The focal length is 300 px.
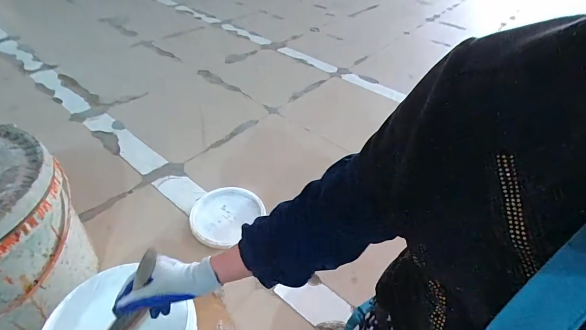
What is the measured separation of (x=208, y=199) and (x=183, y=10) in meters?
1.571

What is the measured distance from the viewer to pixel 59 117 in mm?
1094

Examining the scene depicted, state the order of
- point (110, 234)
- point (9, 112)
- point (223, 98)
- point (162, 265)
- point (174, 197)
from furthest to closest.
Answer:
point (223, 98) > point (9, 112) > point (174, 197) > point (110, 234) > point (162, 265)

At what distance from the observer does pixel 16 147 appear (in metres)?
0.540

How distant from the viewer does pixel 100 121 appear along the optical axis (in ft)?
3.534

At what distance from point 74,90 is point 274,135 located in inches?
33.22

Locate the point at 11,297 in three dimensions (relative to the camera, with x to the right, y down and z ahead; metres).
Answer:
(-0.464, 0.218, 0.492)

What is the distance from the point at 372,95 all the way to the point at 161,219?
3.896ft

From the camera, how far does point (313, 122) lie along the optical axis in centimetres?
141.7

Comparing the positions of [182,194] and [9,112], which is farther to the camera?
[9,112]

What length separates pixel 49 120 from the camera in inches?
42.59

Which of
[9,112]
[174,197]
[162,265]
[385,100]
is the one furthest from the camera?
[385,100]

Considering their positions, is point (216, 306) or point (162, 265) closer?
point (162, 265)

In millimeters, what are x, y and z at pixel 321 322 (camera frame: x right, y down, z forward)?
(64, 359, 681)

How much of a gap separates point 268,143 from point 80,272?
2.249 ft

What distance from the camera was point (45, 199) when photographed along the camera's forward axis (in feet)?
1.651

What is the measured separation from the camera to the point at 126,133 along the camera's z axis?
3.482 ft

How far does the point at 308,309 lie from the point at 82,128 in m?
0.987

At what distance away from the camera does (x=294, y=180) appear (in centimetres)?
123.6

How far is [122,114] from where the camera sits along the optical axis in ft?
3.841

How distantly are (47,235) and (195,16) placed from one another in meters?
1.751

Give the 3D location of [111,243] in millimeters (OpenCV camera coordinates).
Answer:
(-472, 206, 779)

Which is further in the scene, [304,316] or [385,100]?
[385,100]
